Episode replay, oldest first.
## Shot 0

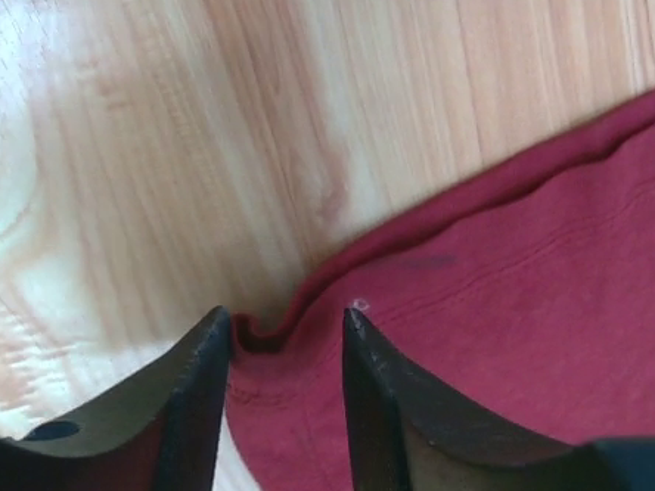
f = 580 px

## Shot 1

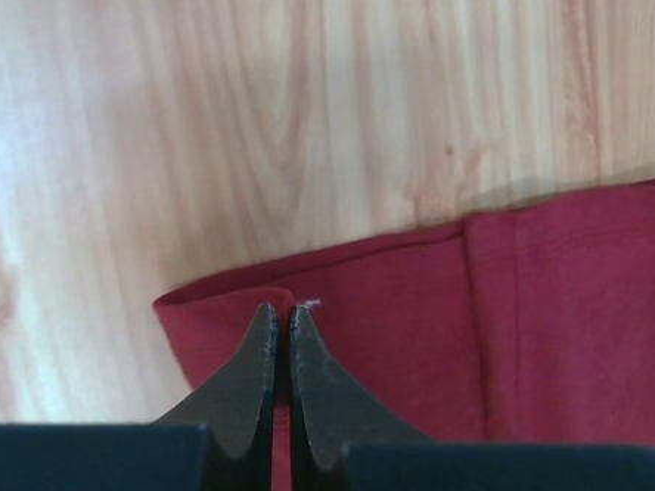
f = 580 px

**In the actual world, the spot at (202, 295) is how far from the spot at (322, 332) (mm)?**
51

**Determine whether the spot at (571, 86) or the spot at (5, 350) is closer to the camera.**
spot at (5, 350)

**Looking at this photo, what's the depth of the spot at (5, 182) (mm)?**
191

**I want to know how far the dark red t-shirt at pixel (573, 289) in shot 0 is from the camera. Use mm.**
184

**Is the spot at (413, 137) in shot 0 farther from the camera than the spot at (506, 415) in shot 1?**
no

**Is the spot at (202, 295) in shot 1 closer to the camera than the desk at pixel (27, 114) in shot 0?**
no

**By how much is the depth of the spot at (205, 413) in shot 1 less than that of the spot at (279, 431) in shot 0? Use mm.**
86

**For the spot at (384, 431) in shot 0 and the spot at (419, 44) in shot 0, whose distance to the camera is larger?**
spot at (419, 44) in shot 0

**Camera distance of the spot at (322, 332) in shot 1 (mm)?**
235

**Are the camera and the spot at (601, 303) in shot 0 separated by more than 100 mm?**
yes

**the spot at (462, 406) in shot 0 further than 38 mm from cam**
yes

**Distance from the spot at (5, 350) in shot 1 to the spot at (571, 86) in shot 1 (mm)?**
250

